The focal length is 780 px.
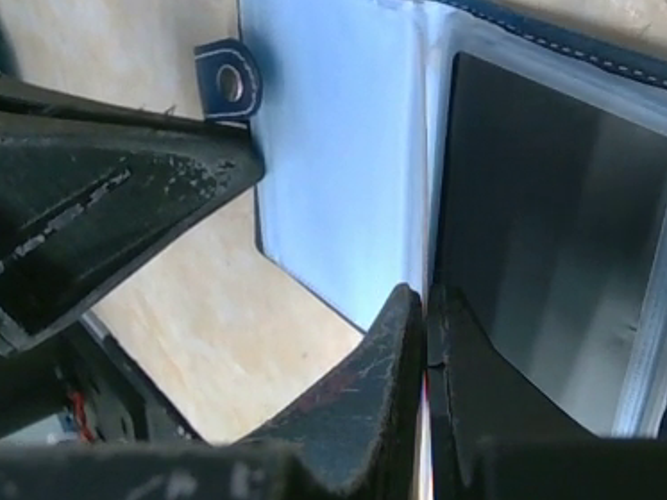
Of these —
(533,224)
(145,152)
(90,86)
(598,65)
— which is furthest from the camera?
(90,86)

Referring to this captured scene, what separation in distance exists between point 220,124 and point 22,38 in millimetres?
210

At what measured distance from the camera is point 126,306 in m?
0.402

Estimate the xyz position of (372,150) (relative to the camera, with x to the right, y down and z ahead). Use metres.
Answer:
(0.010, -0.024, 0.189)

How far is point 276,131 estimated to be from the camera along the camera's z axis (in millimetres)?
222

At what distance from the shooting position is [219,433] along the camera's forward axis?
14.22 inches

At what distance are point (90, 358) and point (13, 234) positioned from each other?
23.9 centimetres

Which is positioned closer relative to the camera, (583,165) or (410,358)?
(410,358)

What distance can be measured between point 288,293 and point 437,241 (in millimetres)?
94

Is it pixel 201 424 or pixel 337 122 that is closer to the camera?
pixel 337 122

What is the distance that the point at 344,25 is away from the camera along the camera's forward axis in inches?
7.17

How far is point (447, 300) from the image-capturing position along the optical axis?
0.430 feet

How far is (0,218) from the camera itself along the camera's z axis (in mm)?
224

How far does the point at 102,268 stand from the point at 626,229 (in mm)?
154

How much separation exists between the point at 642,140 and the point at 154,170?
142 mm

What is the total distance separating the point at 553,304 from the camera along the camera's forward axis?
157mm

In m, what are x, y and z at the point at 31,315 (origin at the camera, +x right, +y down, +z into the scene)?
(-0.082, 0.017, 0.230)

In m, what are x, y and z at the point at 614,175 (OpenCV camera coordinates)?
(0.051, -0.013, 0.134)

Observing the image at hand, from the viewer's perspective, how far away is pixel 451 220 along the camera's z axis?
17.4 centimetres

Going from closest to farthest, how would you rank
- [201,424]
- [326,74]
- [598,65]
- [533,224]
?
[598,65] < [533,224] < [326,74] < [201,424]

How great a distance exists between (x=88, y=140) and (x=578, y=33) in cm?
13.5

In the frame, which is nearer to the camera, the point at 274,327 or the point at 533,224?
the point at 533,224

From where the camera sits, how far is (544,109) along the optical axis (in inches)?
5.60
